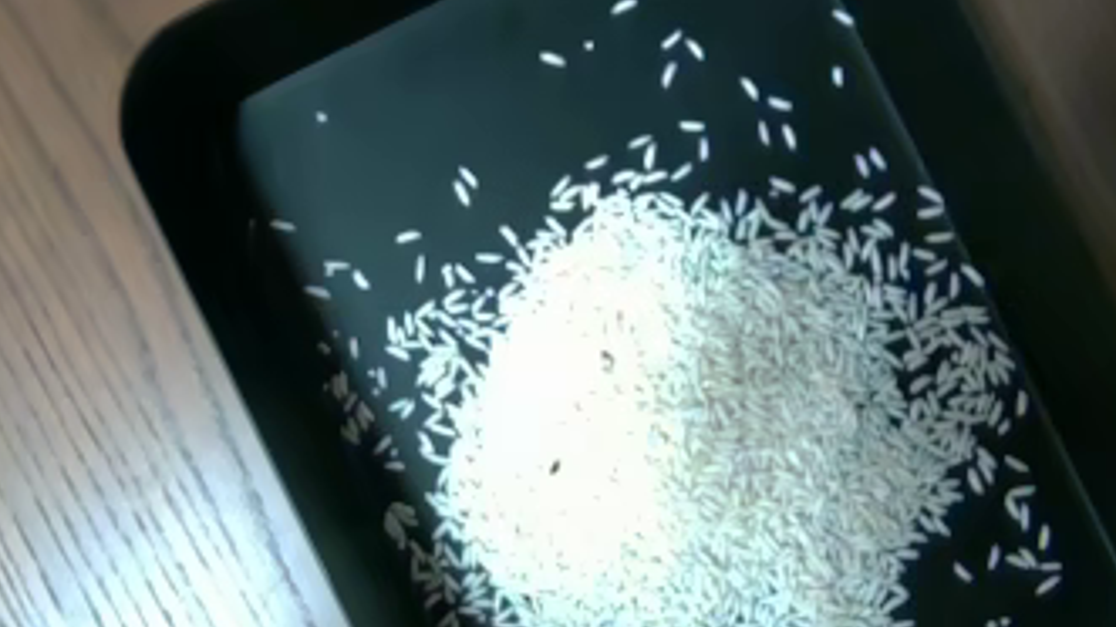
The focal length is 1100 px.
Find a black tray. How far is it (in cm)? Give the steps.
Position in the image: (308, 123)
Edge pixels: (348, 610), (1079, 248)
Size in pixels = sqrt((1079 - 348)^2 + (610 - 248)^2) = 816 px
Real size: about 19.8 cm
Distance = focal length * real size / size in pixels = 1100 * 19.8 / 816 = 26.7 cm
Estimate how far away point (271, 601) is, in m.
0.292
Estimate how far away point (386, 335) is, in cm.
28.8
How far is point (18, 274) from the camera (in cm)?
29.6
